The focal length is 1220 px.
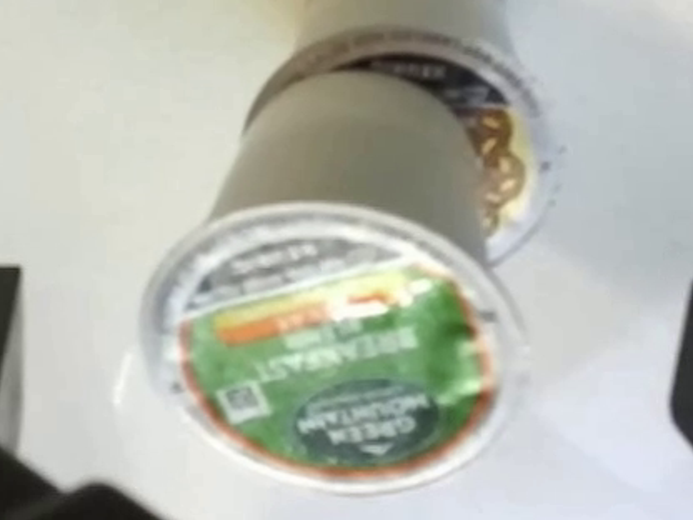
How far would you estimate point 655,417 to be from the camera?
291 mm

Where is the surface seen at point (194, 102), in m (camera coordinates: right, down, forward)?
(-0.031, -0.032, 0.244)

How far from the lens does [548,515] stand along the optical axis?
1.034 ft

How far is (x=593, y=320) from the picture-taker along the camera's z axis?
0.275m

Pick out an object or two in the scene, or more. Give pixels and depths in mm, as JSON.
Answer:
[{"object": "green printed lid", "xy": [339, 365], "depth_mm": 158}]

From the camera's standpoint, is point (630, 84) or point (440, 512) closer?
point (630, 84)

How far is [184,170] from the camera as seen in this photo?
0.255m

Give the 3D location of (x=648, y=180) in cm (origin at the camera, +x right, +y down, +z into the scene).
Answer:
(5.7, -1.6, 25.1)

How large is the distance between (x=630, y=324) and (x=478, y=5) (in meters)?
0.094

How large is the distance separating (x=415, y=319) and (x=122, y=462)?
7.10 inches

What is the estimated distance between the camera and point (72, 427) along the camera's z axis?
307 millimetres

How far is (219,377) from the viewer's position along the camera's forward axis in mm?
161

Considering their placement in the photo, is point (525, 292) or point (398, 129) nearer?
point (398, 129)

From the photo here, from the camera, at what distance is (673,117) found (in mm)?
242

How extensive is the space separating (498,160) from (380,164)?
0.041 m

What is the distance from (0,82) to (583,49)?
4.47 inches

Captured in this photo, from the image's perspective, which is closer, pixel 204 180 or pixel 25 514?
pixel 25 514

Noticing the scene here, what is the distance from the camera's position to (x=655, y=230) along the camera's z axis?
0.258 metres
